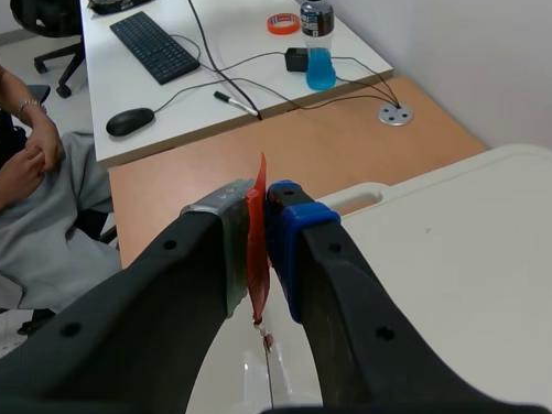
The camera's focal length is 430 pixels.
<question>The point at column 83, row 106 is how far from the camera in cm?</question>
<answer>232.2 centimetres</answer>
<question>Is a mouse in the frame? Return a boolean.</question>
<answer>true</answer>
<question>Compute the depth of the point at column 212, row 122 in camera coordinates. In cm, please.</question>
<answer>94.3 centimetres</answer>
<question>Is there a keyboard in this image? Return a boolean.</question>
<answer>true</answer>
